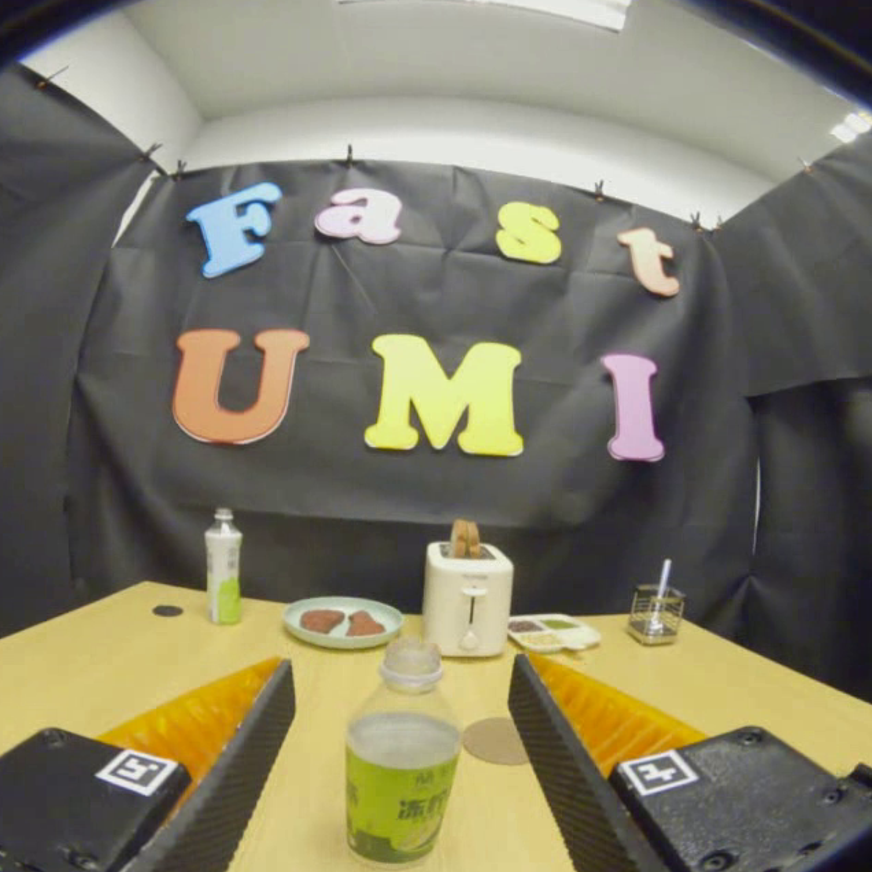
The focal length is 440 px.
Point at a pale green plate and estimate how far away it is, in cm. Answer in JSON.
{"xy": [343, 621], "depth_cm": 72.5}
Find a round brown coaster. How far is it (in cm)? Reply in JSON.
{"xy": [495, 741], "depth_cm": 36.8}
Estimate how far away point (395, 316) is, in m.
0.958
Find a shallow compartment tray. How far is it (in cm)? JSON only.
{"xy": [553, 632], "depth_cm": 70.2}
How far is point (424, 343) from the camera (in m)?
0.958
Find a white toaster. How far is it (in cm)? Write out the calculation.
Location: (468, 598)
Endpoints: (424, 598), (510, 601)
Span in the image = sqrt((510 - 424)^2 + (601 - 598)^2) = 86 px
True span: about 12.7 cm
Depth = focal length * true span / span in the image = 440 * 12.7 / 86 = 65.0 cm
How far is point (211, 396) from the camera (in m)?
0.895
